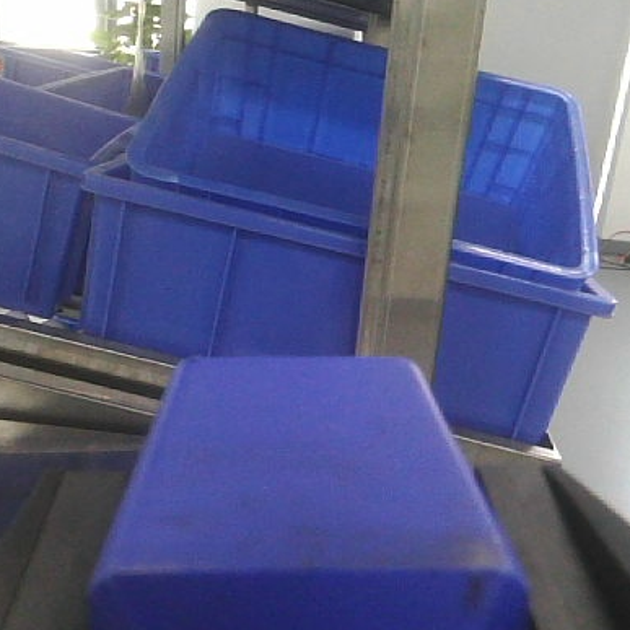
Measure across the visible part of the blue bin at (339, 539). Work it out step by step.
Actual size ≈ 3.7 cm
Edges: (108, 539), (505, 539)
Size in the image = 505 − 108 = 397 px
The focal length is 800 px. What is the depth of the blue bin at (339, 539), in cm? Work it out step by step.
Distance = focal length × actual size ÷ size in the image = 800 × 3.7 ÷ 397 = 7.5 cm
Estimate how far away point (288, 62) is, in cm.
92.7
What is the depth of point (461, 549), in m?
0.073
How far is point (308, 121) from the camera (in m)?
0.953
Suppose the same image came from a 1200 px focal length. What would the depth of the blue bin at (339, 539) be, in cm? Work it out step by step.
Distance = focal length × actual size ÷ size in the image = 1200 × 3.7 ÷ 397 = 11.2 cm
